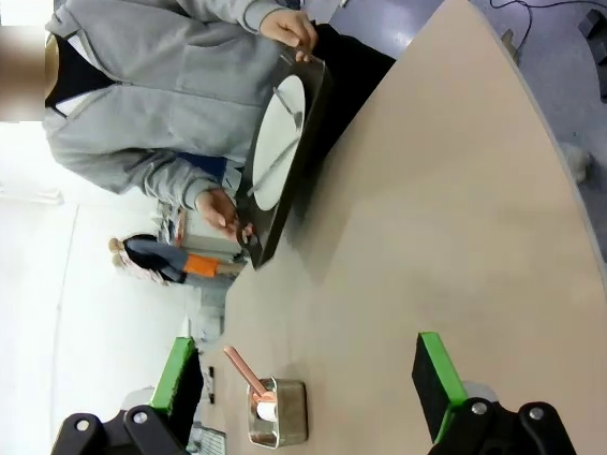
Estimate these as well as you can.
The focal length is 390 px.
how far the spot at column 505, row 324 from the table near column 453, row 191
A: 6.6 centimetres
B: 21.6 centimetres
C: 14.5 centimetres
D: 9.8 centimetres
C

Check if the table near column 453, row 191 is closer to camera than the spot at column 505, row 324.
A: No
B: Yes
A

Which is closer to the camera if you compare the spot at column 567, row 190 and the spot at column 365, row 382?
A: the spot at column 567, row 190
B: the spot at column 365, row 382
A

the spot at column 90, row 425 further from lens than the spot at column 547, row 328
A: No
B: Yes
A

